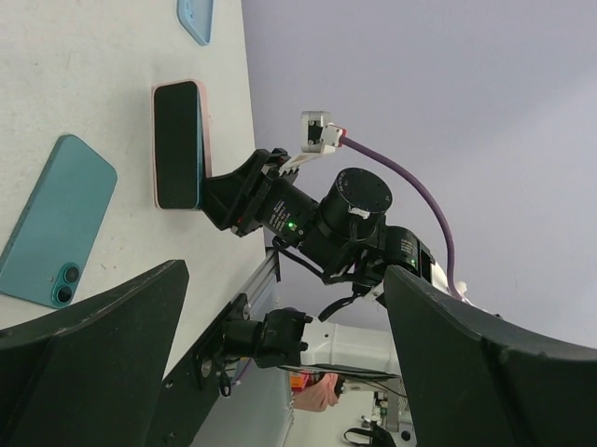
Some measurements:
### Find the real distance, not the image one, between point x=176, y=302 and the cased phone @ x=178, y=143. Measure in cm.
31.3 centimetres

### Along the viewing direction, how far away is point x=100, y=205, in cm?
35.4 centimetres

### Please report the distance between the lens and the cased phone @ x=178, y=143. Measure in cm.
41.4 centimetres

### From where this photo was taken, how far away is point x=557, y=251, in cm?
75.3 centimetres

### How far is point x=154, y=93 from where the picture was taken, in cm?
42.2 centimetres

